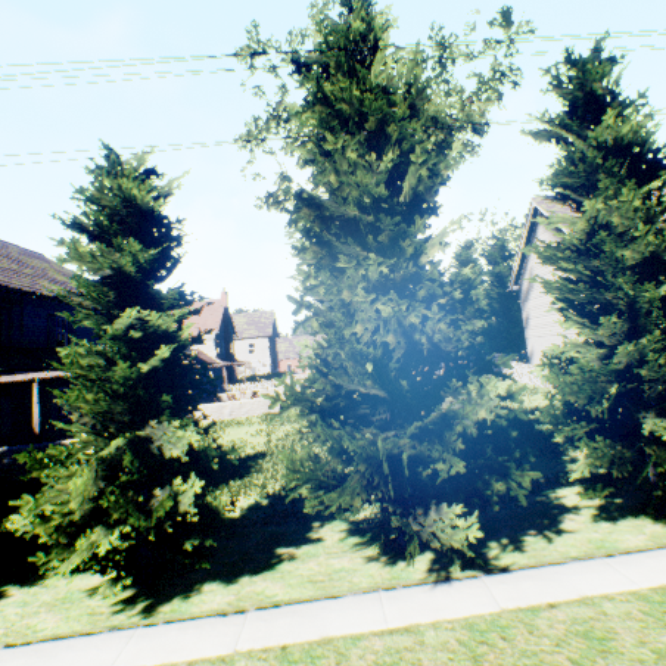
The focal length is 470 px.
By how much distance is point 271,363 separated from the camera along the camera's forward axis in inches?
2942

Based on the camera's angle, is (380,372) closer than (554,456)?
Yes

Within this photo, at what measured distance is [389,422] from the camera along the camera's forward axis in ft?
32.4

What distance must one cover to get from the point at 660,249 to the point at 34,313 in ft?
79.8

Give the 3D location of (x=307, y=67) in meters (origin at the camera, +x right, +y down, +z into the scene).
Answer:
(-0.55, -5.93, 10.09)

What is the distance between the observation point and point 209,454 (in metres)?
9.51

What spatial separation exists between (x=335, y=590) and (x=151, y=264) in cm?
716

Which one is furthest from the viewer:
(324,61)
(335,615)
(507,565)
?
(324,61)

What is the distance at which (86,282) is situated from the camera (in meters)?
9.94

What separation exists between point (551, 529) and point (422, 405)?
12.5ft

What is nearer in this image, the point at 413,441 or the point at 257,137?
the point at 413,441

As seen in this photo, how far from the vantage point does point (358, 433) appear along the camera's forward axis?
352 inches

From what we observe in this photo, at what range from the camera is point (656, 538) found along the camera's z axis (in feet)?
29.7

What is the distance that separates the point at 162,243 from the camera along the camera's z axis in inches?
411

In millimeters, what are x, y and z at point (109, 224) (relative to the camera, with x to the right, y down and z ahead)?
(-4469, -2234, 9768)

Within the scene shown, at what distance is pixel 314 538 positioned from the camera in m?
11.5

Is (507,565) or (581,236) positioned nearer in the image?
(507,565)

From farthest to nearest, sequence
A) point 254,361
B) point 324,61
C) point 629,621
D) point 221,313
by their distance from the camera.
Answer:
point 254,361, point 221,313, point 324,61, point 629,621

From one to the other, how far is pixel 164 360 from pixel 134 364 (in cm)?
54

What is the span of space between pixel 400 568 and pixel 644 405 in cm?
629

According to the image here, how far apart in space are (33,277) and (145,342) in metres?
18.8

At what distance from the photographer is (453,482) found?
9671mm

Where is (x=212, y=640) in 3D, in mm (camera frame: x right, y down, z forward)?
(-1781, 4622, 7745)
